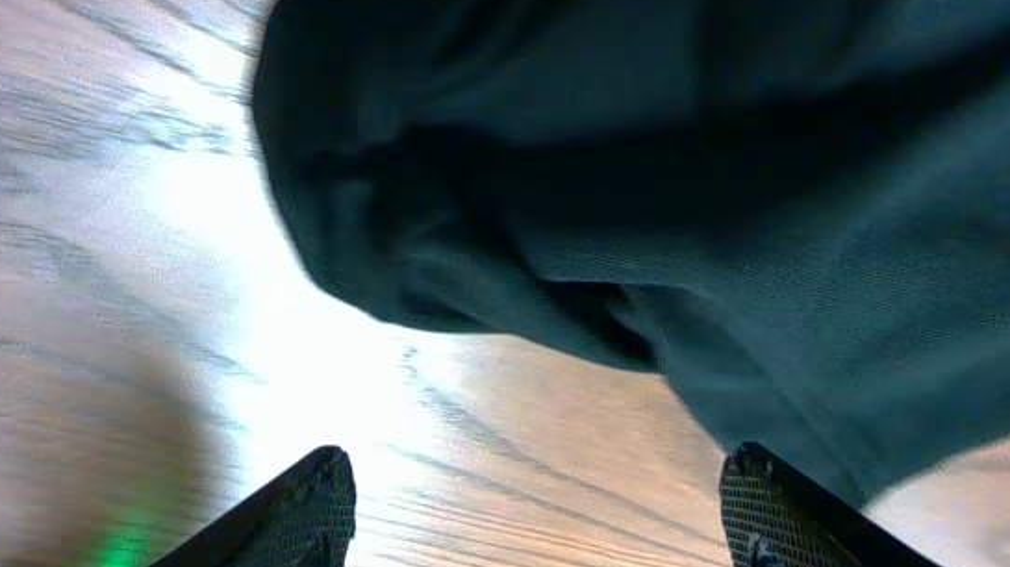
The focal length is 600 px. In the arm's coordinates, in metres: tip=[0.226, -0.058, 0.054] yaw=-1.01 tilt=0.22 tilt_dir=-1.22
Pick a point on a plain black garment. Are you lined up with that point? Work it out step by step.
Plain black garment: at (723, 158)
Going straight down, the gripper lands at: (487, 298)
Offset right in the picture ~ 0.059 m
Offset up in the picture ~ 0.028 m
Picture right, in the arm's axes = (cos(yaw), sin(yaw)) = (cos(-1.01), sin(-1.01)) = (0.532, -0.847)
Picture up, in the arm's axes = (-sin(yaw), cos(yaw)) = (0.847, 0.532)
Move = offset right * picture right + offset up * picture up = 0.059 * (0.532, -0.847) + 0.028 * (0.847, 0.532) = (0.055, -0.035) m
Target = tip + move = (0.226, -0.058) + (0.055, -0.035) = (0.281, -0.093) m
Length of the move = sqrt(0.055**2 + (-0.035)**2) = 0.065 m
Lined up (within 0.02 m)? 0.065 >= 0.02, so no
